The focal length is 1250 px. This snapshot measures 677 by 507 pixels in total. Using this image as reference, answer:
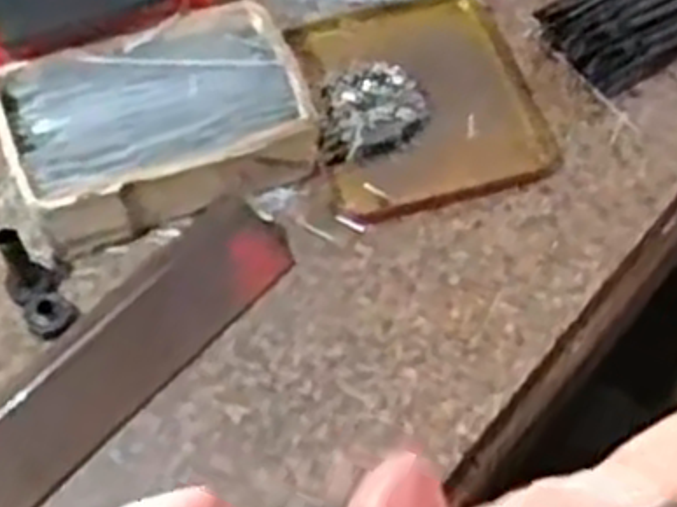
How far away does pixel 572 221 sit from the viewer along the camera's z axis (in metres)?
0.553

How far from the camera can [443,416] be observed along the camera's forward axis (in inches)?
19.53

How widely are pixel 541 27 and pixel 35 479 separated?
31.7 cm

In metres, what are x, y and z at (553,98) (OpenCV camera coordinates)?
(0.103, -0.074, 0.596)

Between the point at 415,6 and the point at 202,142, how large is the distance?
0.145m

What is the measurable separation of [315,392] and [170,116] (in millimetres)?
144

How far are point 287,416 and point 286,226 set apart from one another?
0.316ft

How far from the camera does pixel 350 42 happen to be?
0.613 metres

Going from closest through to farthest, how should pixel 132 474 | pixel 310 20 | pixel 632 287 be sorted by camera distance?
pixel 132 474 < pixel 632 287 < pixel 310 20

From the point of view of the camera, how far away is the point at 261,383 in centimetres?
50.8

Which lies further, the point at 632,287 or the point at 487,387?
the point at 632,287

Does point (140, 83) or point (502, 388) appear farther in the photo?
point (140, 83)

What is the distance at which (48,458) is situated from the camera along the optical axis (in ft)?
1.596

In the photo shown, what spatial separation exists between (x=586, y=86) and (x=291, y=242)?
16.1 centimetres

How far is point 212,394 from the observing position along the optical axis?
50.6 centimetres

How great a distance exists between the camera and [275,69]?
1.896ft

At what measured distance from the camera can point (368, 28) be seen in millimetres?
617

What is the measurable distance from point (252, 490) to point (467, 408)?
3.57 inches

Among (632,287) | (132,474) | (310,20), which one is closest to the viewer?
(132,474)

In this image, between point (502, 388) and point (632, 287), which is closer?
point (502, 388)

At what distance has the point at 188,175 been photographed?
53.5cm

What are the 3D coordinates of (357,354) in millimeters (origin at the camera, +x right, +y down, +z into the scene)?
(8, 41, 516)

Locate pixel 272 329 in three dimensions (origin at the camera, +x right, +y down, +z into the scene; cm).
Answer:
(-2.8, 3.2, 52.4)
